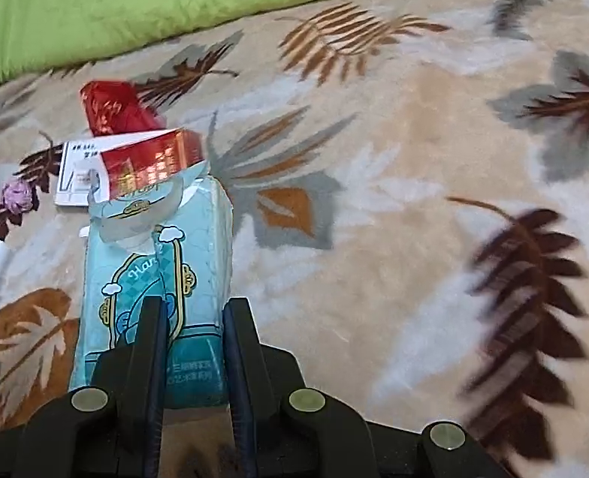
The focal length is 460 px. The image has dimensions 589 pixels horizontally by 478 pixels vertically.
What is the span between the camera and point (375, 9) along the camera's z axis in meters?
0.407

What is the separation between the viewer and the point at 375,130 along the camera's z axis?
0.280 m

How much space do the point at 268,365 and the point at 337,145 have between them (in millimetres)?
213

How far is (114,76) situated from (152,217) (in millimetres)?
397

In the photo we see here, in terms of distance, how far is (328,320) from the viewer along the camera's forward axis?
21.0 cm

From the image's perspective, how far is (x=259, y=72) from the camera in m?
0.377

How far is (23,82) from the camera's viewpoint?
49.9 centimetres

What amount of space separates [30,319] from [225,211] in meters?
0.186

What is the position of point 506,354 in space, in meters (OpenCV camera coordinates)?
(0.091, 0.049, 0.176)

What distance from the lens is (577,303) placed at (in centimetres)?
17.9

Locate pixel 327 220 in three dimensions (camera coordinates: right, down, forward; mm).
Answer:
(18, -10, 250)

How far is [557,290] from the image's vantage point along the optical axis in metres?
0.187

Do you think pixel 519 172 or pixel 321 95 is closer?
pixel 519 172

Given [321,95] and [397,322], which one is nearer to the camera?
[397,322]

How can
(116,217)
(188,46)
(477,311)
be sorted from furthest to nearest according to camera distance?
(188,46) > (477,311) > (116,217)

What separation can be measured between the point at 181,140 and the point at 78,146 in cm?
10.3

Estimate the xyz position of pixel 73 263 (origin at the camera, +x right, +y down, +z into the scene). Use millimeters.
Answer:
(-145, 18, 280)

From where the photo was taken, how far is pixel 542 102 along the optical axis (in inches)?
10.67

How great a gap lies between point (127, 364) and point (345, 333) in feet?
0.419

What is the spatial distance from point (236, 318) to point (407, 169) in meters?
0.177

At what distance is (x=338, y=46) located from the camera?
0.376 m

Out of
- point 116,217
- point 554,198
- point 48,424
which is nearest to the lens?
point 48,424
